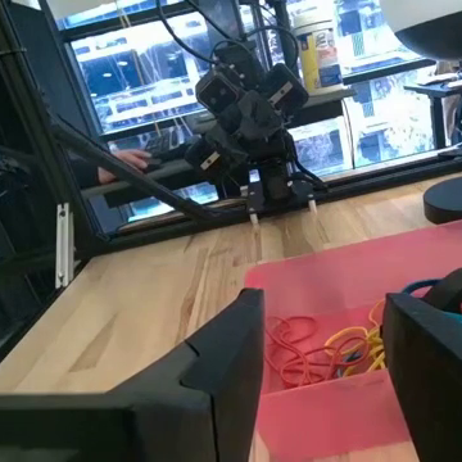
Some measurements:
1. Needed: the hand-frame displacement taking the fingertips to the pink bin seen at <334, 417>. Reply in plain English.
18 millimetres to the right, 144 millimetres down and 108 millimetres forward to reach the pink bin seen at <334, 417>.
